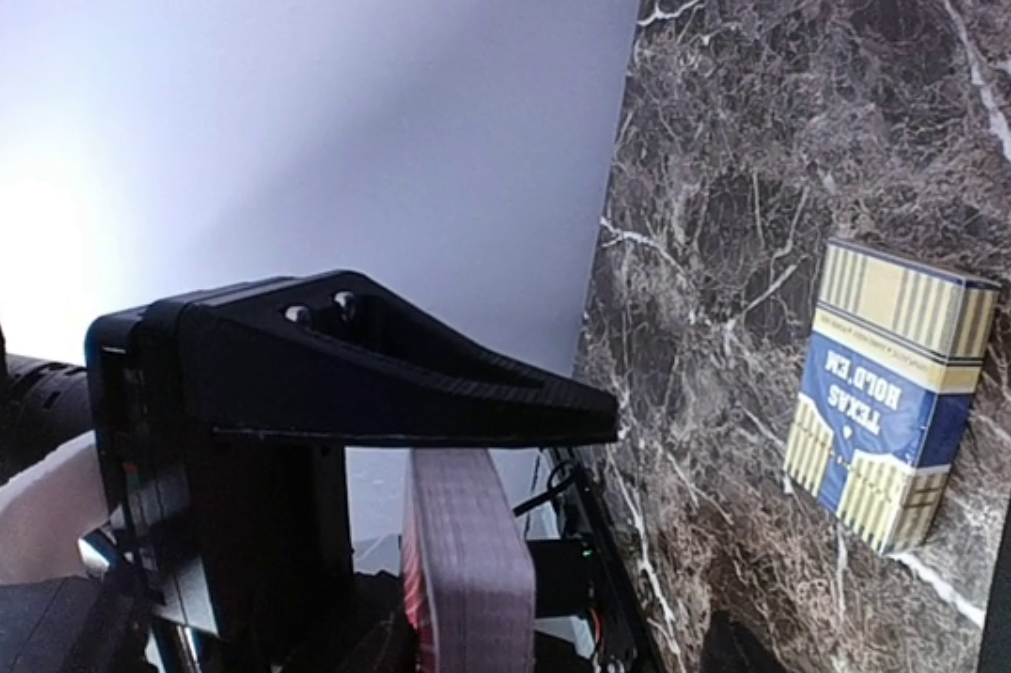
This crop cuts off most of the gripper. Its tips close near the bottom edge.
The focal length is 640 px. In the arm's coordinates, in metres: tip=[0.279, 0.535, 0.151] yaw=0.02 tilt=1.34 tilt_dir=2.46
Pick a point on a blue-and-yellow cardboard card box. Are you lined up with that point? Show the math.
Blue-and-yellow cardboard card box: pixel (901, 329)
Where the gripper would land if lowered straight down: (562, 653)
Error right in the image ≈ -0.038 m (measured parallel to the ground, though from here the point appears right of the landing spot)
Error up in the image ≈ 0.069 m
Image right, in the arm's axes = (cos(yaw), sin(yaw)) = (cos(0.02), sin(0.02)) = (1.000, 0.020)
Image up, in the arm's axes = (-sin(yaw), cos(yaw)) = (-0.020, 1.000)
Move = error right × image right + error up × image up = -0.038 × (1.000, 0.020) + 0.069 × (-0.020, 1.000) = (-0.039, 0.068) m
Target = tip + move = (0.279, 0.535) + (-0.039, 0.068) = (0.240, 0.603) m
Distance to move = √((-0.039)² + 0.068²) = 0.078 m
Lined up (within 0.02 m)? 0.078 ≥ 0.02, so no
